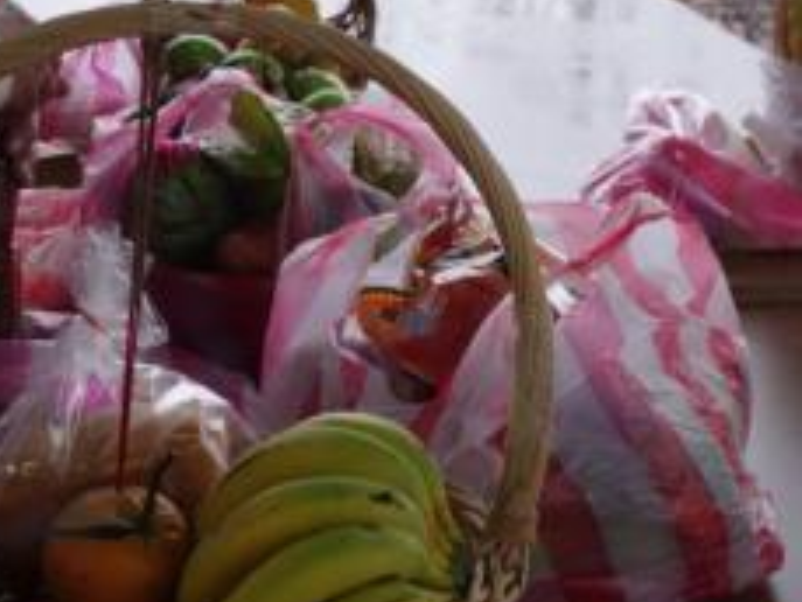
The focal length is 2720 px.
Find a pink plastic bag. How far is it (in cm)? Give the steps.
Pixel: (607, 407)
Endpoints: (285, 267), (782, 547)
Size in pixels = sqrt((782 - 285)**2 + (547 - 267)**2) = 570 px
True size ~ 28.3 cm
Depth = focal length * true size / size in pixels = 2720 * 28.3 / 570 = 135.0 cm
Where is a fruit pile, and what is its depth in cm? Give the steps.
Pixel: (264, 551)
Endpoints: (40, 586), (453, 519)
Size in pixels = sqrt((453 - 40)**2 + (586 - 519)**2) = 418 px
True size ~ 17.8 cm
Depth = focal length * true size / size in pixels = 2720 * 17.8 / 418 = 115.8 cm
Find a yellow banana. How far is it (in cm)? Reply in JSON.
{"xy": [309, 586], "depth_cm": 112.8}
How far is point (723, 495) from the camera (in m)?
1.342
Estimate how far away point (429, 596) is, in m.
1.138
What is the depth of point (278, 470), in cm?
117.6
